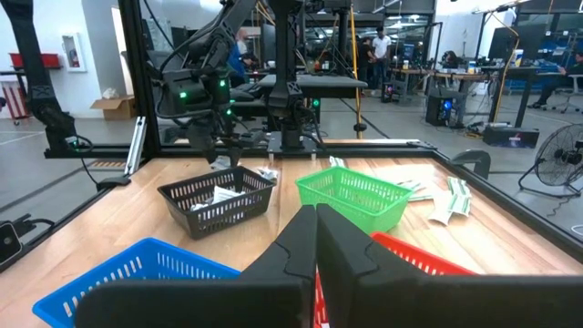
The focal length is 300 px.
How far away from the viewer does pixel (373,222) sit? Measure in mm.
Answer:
392
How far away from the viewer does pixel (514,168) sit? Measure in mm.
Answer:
2779
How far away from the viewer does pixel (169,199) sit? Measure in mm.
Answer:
433
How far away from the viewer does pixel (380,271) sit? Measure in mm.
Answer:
60
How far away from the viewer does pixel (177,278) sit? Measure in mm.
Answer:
312
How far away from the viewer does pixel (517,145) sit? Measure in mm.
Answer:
3237
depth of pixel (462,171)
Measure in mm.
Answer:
651
